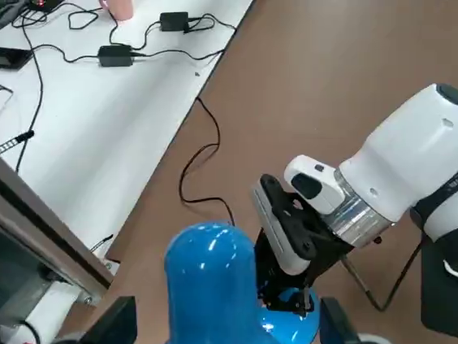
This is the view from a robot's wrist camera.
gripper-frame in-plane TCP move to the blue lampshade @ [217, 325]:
0.4 centimetres to the left, 0.2 centimetres down
